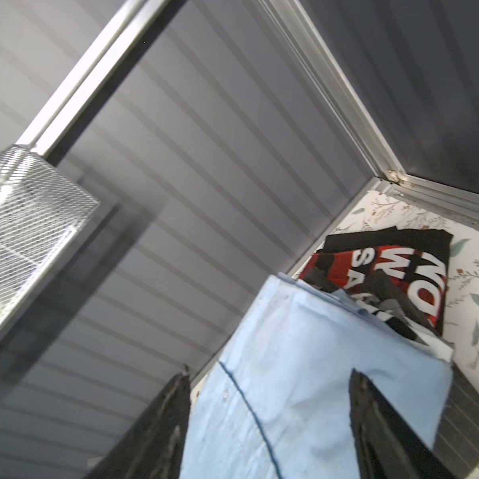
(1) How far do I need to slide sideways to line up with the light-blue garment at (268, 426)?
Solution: 0.4 centimeters to the left, approximately.
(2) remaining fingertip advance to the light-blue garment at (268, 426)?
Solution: Still 7.5 centimeters.
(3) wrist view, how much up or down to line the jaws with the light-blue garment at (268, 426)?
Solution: You need 15.3 centimeters down.
